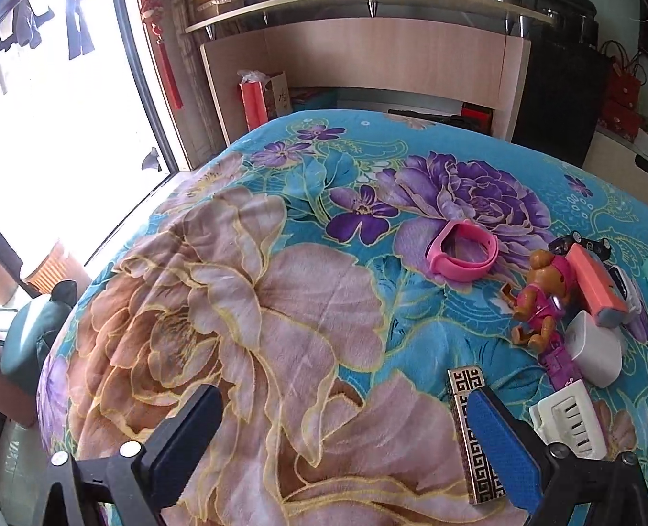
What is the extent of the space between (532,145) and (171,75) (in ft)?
5.17

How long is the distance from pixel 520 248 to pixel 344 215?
0.16 m

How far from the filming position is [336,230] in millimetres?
247

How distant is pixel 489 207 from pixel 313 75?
1.46m

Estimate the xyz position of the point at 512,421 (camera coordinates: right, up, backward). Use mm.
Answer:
(62, -50, -71)

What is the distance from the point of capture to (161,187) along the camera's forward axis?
4.485 ft

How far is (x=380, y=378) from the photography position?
0.519 feet

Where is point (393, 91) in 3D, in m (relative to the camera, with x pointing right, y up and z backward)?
(0.357, 0.950, -1.374)

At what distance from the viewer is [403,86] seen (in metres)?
1.22

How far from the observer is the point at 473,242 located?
22.5 cm

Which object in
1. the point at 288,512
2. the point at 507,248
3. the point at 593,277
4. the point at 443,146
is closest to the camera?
the point at 288,512

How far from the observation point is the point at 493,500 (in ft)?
0.32

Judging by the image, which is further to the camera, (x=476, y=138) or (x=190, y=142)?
(x=190, y=142)

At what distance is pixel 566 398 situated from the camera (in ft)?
0.35

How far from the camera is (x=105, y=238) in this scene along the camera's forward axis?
1200mm

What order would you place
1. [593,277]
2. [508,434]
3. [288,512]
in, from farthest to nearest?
[593,277], [288,512], [508,434]

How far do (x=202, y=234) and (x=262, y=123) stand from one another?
3.875 ft

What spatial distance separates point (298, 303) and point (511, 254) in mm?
182

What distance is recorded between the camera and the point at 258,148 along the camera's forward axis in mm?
367

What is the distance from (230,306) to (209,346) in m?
0.03

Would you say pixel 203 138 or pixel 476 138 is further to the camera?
pixel 203 138

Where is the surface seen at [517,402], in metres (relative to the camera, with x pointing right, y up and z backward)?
(0.116, -0.081, -0.132)
